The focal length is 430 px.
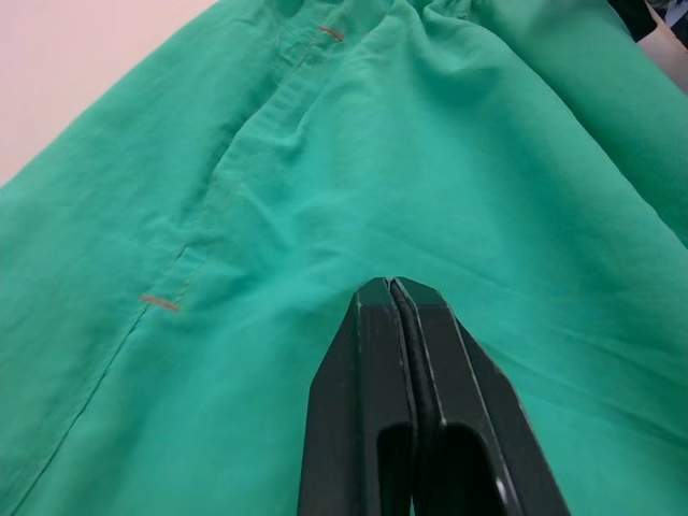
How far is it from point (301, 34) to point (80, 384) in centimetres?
11.5

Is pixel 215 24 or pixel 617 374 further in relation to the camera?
pixel 215 24

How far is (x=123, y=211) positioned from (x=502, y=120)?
10.1 centimetres

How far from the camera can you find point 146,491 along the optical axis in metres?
0.075

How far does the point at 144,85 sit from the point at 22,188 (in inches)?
1.59

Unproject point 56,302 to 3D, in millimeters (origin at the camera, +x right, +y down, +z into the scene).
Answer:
(-58, 9, 85)

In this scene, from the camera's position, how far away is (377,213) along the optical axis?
105 mm

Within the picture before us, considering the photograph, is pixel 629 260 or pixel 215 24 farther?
pixel 215 24

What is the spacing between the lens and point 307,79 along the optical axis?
12.7 centimetres

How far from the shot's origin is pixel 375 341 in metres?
0.066

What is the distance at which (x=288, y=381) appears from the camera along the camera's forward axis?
8.5cm

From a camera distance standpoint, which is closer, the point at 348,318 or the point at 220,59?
the point at 348,318

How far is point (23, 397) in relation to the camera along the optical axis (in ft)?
0.252

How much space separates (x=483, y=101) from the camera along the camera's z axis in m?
0.122

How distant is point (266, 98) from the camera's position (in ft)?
0.396

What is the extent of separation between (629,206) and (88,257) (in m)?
0.121

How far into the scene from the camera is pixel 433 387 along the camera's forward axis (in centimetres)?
6.0

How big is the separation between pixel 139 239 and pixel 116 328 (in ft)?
0.068

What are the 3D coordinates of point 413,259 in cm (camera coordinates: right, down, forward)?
(1.7, 0.1, 10.2)

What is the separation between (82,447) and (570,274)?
108mm

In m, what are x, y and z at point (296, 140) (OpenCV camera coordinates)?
(-0.013, -0.032, 0.116)
